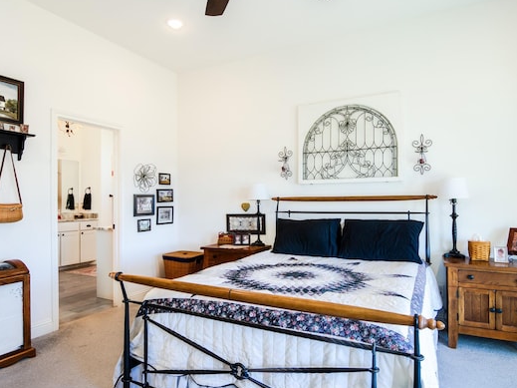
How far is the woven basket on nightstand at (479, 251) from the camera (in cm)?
283.4
